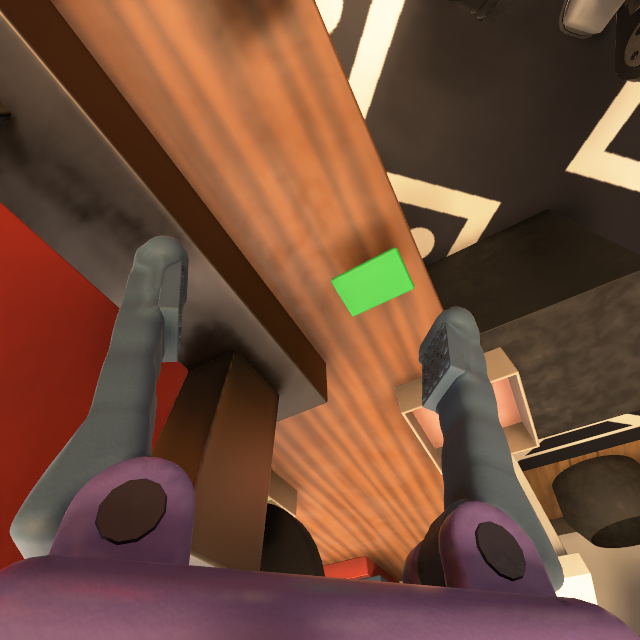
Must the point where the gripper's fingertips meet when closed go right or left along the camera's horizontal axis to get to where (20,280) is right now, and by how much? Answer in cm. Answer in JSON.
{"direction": "left", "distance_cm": 8.8}

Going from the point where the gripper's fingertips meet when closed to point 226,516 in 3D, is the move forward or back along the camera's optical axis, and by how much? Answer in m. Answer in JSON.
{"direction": "forward", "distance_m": 0.032}

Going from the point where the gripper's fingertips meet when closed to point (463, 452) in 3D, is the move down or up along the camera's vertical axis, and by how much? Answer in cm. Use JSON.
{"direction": "down", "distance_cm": 4.2}

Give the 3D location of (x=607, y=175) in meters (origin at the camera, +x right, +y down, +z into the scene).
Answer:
(0.790, -0.397, 0.890)

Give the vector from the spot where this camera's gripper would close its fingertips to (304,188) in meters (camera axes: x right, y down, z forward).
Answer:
(-0.009, -0.084, 0.090)

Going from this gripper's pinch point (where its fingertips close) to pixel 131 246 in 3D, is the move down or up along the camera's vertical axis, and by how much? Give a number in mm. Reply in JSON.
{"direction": "up", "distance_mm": 37}

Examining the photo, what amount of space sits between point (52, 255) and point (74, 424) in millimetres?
58

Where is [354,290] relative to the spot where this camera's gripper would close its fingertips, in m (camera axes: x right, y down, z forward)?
(0.026, -0.013, 0.094)

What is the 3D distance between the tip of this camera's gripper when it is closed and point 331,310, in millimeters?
150

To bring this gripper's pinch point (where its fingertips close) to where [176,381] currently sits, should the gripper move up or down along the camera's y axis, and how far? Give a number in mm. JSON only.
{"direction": "down", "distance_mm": 33}

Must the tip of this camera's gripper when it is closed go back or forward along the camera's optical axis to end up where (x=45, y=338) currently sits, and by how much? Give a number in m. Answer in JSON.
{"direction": "back", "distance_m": 0.039}

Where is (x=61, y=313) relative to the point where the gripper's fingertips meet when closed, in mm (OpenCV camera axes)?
(-81, 5, -32)

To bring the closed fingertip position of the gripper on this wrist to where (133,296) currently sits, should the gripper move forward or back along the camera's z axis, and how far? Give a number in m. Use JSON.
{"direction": "back", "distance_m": 0.042}

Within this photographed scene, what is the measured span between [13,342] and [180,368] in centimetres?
5.9

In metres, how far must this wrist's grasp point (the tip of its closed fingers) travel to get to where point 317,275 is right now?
0.13

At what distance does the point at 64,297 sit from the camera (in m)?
0.11

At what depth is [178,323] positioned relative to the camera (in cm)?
9.5

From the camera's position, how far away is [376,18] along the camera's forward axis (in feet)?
2.29

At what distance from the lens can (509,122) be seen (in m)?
0.81

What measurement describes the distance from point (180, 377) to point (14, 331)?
59 millimetres
